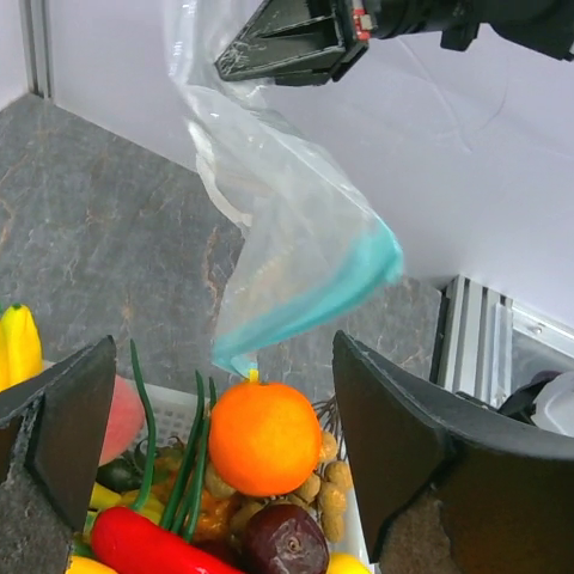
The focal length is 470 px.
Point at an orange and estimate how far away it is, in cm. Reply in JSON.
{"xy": [264, 441], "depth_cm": 28.3}
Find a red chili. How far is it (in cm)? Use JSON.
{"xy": [134, 547], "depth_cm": 25.5}
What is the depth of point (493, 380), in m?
0.611
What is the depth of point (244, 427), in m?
0.289
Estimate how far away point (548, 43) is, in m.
0.283
